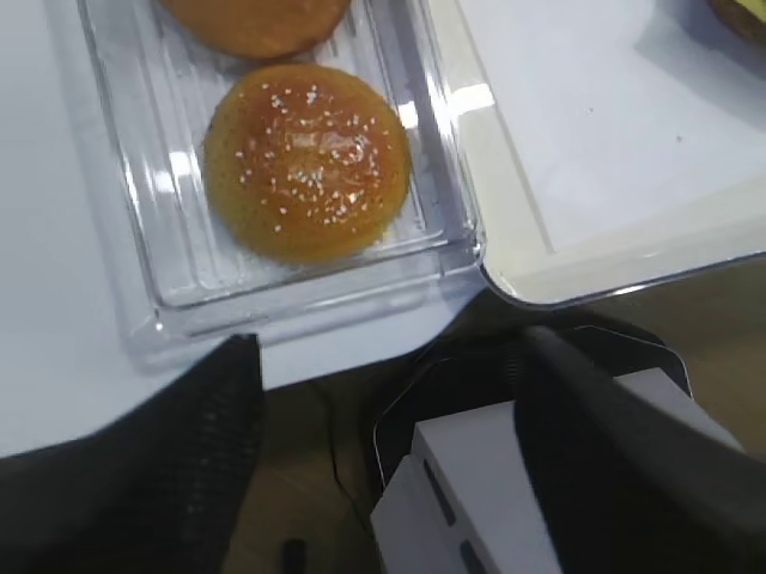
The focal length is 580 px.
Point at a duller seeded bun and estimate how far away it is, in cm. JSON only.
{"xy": [306, 163], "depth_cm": 22.0}
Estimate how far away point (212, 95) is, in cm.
28.3
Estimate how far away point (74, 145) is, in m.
0.281
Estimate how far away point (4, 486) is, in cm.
6.4
